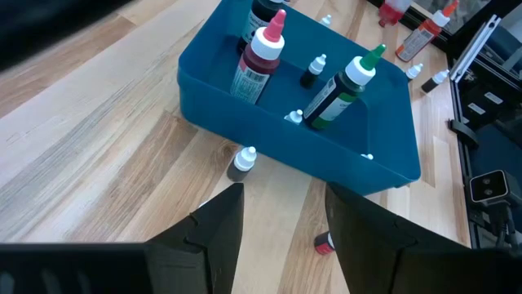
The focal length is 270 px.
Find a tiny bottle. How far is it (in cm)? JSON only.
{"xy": [243, 162], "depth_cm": 23.6}
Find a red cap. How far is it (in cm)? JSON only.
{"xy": [272, 28], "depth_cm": 22.1}
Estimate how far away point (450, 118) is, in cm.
49.2
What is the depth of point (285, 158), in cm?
28.1
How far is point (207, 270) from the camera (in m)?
0.061
